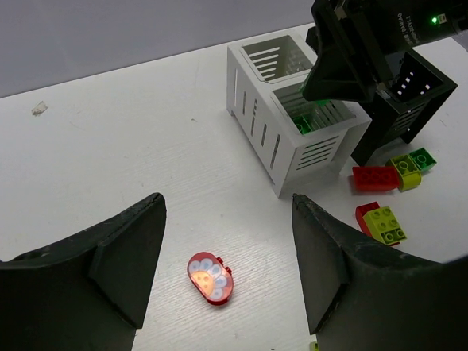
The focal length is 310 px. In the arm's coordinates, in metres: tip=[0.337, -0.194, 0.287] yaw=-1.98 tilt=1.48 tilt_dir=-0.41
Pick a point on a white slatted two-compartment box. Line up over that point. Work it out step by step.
White slatted two-compartment box: at (302, 139)
Where the gripper would land: (223, 302)
Gap right in the picture ≈ 0.081 m
Gap up in the picture ≈ 0.152 m
Picture right, in the arm's axes = (cos(yaw), sin(yaw)) = (cos(-1.98), sin(-1.98)) = (-0.398, -0.917)
Picture up, in the arm's axes = (-sin(yaw), cos(yaw)) = (0.917, -0.398)
Move = gap right * picture right + gap up * picture up = 0.081 * (-0.398, -0.917) + 0.152 * (0.917, -0.398) = (0.107, -0.135) m
New position = tip + move = (0.337, -0.194) + (0.107, -0.135) = (0.444, -0.329) m
Length of the move = sqrt(0.107^2 + (-0.135)^2) = 0.172 m
Lined up already (within 0.02 m)? 0.172 >= 0.02, so no
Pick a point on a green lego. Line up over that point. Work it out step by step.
Green lego: at (384, 228)
Where the gripper would land: (223, 302)
Gap right in the picture ≈ 0.200 m
Gap up in the picture ≈ 0.087 m
Picture right, in the arm's axes = (cos(yaw), sin(yaw)) = (cos(-1.98), sin(-1.98)) = (-0.398, -0.917)
Picture up, in the arm's axes = (-sin(yaw), cos(yaw)) = (0.917, -0.398)
Move = gap right * picture right + gap up * picture up = 0.200 * (-0.398, -0.917) + 0.087 * (0.917, -0.398) = (0.000, -0.218) m
New position = tip + move = (0.337, -0.194) + (0.000, -0.218) = (0.337, -0.412) m
Length of the move = sqrt(0.000^2 + (-0.218)^2) = 0.218 m
Lined up already (within 0.02 m)? 0.218 >= 0.02, so no
